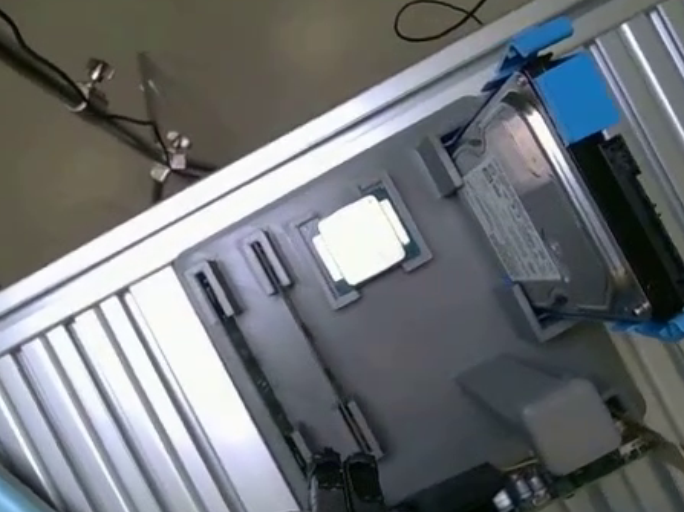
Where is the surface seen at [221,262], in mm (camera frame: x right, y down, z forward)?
(-72, 4, 356)

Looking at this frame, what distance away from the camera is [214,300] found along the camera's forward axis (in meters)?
0.33

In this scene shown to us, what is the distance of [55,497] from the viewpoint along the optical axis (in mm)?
353

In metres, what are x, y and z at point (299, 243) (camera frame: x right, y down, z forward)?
(-0.025, -0.007, 0.348)

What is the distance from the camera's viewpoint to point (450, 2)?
126.7cm

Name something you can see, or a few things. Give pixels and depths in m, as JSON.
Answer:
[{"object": "ram", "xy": [265, 375], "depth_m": 0.353}, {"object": "flat grey plastic parts tray", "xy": [416, 341], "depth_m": 0.355}]

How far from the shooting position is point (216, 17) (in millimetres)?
1254

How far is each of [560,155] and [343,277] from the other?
15.6cm

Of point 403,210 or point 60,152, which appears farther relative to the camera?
point 60,152

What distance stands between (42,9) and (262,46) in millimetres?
475

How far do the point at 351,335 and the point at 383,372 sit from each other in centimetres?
2.9

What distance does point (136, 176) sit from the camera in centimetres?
122.7

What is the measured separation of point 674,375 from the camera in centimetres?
36.6

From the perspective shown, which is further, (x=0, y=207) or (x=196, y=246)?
(x=0, y=207)

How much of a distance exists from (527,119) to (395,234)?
0.441 ft

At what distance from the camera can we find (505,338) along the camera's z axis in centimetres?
35.6

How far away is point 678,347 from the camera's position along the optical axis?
0.37 meters

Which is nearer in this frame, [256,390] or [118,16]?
[256,390]
